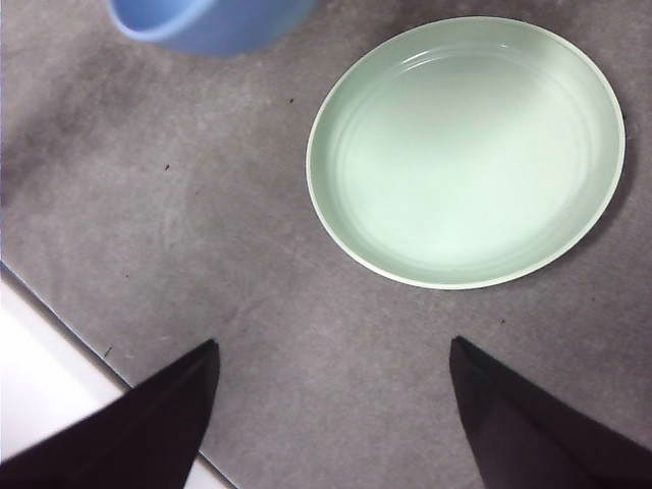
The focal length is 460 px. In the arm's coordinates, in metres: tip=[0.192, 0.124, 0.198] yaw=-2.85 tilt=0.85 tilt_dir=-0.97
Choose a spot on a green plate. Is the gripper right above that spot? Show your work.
Green plate: at (467, 145)
Spot straight below the gripper: (429, 407)
Gap right in the picture ≈ 0.041 m
Gap up in the picture ≈ 0.172 m
Picture right, in the arm's axes = (cos(yaw), sin(yaw)) = (cos(-2.85), sin(-2.85)) = (-0.958, -0.287)
Picture up, in the arm's axes = (-sin(yaw), cos(yaw)) = (0.287, -0.958)
Move = gap right · picture right + gap up · picture up = 0.041 · (-0.958, -0.287) + 0.172 · (0.287, -0.958) = (0.010, -0.177) m
Target = tip + move = (0.192, 0.124) + (0.010, -0.177) = (0.202, -0.053) m
Distance to move = √(0.010² + (-0.177)²) = 0.177 m
Lined up (within 0.02 m)? 0.177 ≥ 0.02, so no
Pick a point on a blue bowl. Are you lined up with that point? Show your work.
Blue bowl: at (218, 28)
Spot straight below the gripper: (429, 407)
Gap right in the picture ≈ -0.068 m
Gap up in the picture ≈ 0.163 m
Picture right, in the arm's axes = (cos(yaw), sin(yaw)) = (cos(-2.85), sin(-2.85)) = (-0.958, -0.287)
Picture up, in the arm's axes = (-sin(yaw), cos(yaw)) = (0.287, -0.958)
Move = gap right · picture right + gap up · picture up = -0.068 · (-0.958, -0.287) + 0.163 · (0.287, -0.958) = (0.112, -0.137) m
Target = tip + move = (0.192, 0.124) + (0.112, -0.137) = (0.304, -0.013) m
Distance to move = √(0.112² + (-0.137)²) = 0.177 m
Lined up (within 0.02 m)? 0.177 ≥ 0.02, so no
